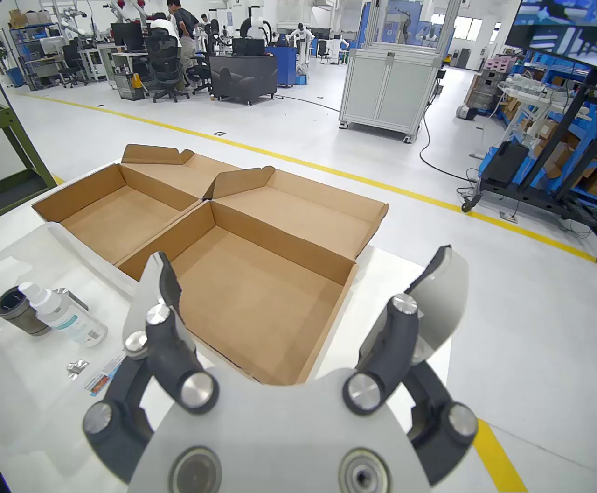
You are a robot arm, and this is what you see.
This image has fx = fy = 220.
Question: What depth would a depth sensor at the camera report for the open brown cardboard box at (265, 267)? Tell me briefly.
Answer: Roughly 421 millimetres.

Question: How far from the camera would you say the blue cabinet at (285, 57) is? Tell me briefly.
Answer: Maybe 3482 millimetres.

